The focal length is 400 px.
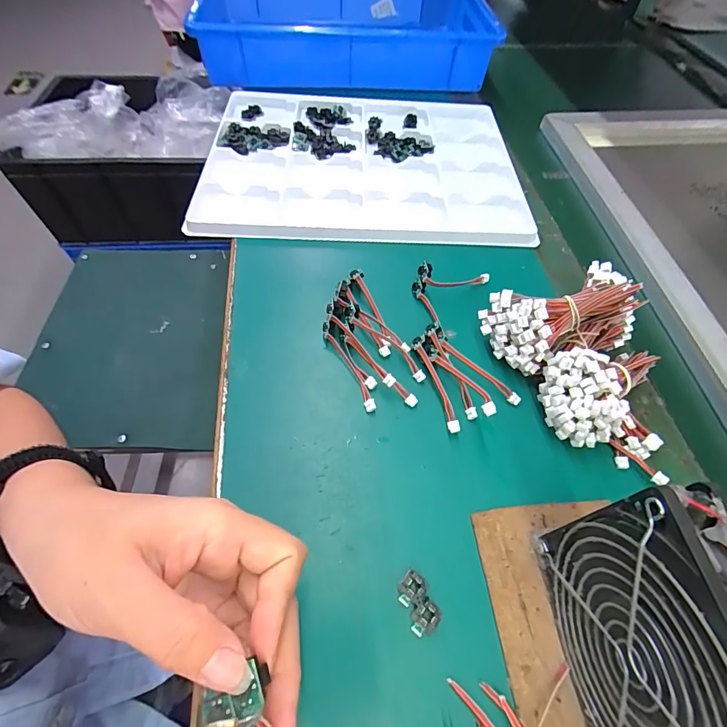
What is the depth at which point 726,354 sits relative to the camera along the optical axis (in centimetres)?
33.3

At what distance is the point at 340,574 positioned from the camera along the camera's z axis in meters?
0.242

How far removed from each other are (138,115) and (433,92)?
2.534 feet

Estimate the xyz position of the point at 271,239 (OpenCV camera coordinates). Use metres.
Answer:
(-0.093, -0.126, 0.403)

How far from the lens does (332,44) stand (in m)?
0.524

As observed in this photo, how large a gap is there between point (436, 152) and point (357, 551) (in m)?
0.459

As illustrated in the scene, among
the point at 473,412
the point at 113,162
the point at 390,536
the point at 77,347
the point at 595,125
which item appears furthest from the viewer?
the point at 113,162

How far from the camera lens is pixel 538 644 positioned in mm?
225

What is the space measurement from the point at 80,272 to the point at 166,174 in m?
0.300

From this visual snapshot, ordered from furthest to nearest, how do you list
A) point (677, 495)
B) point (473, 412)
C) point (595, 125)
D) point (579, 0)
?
point (579, 0), point (595, 125), point (473, 412), point (677, 495)

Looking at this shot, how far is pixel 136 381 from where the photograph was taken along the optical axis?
2.221 feet

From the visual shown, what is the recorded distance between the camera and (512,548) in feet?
0.829

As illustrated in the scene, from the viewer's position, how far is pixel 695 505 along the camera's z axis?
0.507ft

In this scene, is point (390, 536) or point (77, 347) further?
point (77, 347)

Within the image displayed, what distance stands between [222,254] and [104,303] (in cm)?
22.0

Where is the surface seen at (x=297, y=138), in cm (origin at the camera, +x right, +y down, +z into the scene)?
(-8.0, -27.6, 48.6)

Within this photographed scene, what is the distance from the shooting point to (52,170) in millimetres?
841

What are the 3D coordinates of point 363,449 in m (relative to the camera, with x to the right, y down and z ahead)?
(0.000, 0.062, 0.286)

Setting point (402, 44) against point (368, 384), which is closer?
point (368, 384)

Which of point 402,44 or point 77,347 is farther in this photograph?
point 77,347

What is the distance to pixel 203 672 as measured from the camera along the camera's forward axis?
0.439 ft

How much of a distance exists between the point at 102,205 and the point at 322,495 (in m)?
0.979

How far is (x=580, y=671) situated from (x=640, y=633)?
0.062 metres
